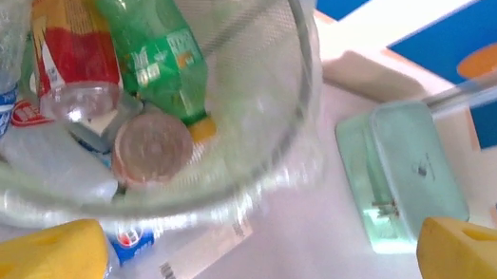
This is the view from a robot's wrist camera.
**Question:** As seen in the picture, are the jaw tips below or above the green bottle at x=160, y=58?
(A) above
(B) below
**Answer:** (B)

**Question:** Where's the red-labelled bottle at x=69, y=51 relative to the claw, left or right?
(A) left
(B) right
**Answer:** (A)

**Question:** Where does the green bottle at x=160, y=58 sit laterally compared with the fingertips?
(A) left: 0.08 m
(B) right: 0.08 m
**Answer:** (A)

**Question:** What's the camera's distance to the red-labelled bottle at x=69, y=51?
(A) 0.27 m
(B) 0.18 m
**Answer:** (A)

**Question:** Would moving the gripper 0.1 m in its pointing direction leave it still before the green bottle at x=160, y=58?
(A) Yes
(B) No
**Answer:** (A)

